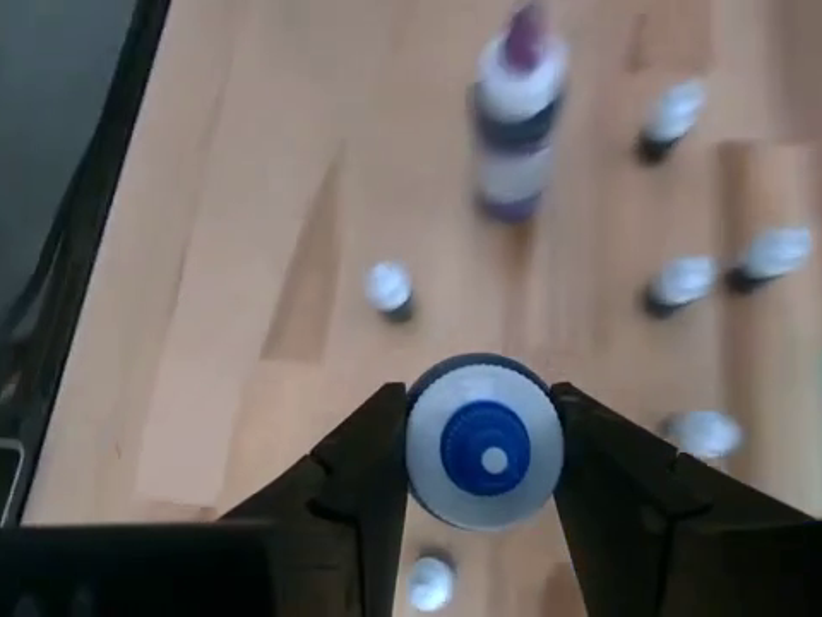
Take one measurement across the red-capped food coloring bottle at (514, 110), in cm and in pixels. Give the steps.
Actual span ≈ 3.1 cm
Edge pixels: (476, 104), (557, 117)
Span in the image = √((557 - 476)² + (117 - 104)²) = 82 px
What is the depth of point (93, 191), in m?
0.303
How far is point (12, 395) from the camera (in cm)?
25.9
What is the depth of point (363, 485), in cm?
6.6
